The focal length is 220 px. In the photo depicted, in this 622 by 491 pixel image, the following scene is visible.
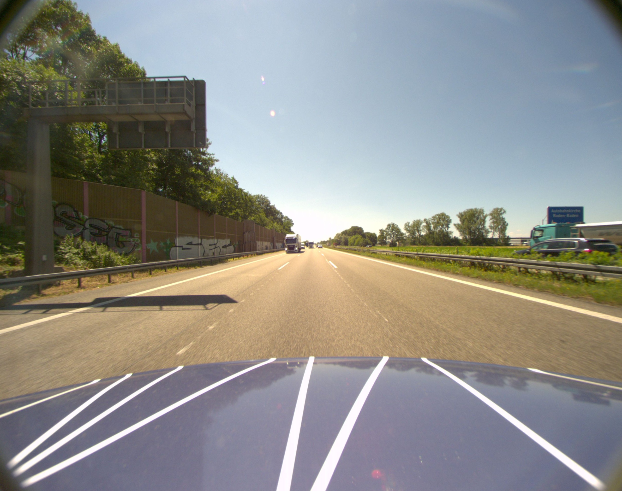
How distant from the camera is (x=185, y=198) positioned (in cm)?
2785

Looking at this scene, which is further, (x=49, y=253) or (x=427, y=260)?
(x=427, y=260)

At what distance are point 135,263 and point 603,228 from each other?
3294 centimetres

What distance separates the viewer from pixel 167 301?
7.02 m

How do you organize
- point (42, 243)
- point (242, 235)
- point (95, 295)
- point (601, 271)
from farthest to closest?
1. point (242, 235)
2. point (42, 243)
3. point (95, 295)
4. point (601, 271)

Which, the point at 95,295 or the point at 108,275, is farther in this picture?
the point at 108,275

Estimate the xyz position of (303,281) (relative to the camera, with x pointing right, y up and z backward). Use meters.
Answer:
(-0.41, -1.53, -10.01)

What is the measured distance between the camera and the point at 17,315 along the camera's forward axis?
589cm

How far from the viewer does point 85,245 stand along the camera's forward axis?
1428cm

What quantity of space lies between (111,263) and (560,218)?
4277 centimetres

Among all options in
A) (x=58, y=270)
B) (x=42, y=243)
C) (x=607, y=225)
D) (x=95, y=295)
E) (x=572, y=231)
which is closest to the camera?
(x=95, y=295)

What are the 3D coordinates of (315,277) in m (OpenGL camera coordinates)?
(0.15, -1.50, -11.05)

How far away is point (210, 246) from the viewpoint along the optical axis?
2734 cm

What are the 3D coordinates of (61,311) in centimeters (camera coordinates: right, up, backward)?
(-711, -180, -620)

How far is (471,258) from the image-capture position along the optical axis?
11.1m

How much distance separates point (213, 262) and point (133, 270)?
12612 millimetres

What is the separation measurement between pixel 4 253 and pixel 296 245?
36.0 m

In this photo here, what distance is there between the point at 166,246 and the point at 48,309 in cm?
1360

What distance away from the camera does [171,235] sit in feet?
65.0

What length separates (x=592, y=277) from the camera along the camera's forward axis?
20.4ft

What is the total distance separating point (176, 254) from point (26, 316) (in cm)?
1563

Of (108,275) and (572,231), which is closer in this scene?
(108,275)

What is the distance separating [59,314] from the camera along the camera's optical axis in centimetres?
587
